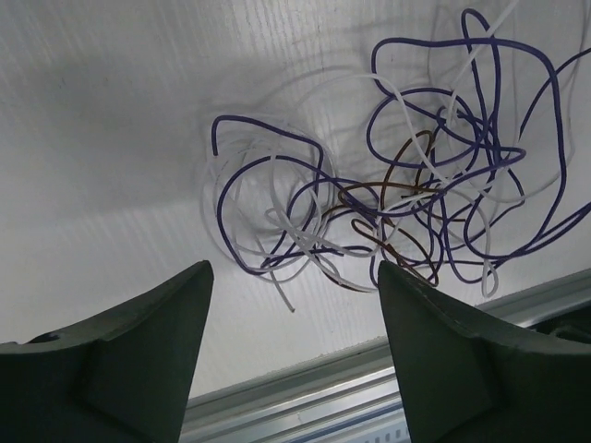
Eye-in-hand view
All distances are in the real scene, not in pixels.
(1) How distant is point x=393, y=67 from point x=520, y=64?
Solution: The actual distance between point x=520, y=64 and point x=393, y=67 is close to 7.1 cm.
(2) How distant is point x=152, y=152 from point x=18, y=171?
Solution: The actual distance between point x=18, y=171 and point x=152, y=152 is close to 5.6 cm.
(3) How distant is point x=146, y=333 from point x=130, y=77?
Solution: The actual distance between point x=130, y=77 and point x=146, y=333 is close to 10.7 cm.
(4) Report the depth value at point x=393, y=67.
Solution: In this image, the depth of point x=393, y=67 is roughly 16.7 cm.
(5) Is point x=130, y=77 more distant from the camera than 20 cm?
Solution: nope
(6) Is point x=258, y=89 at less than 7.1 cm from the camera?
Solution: nope
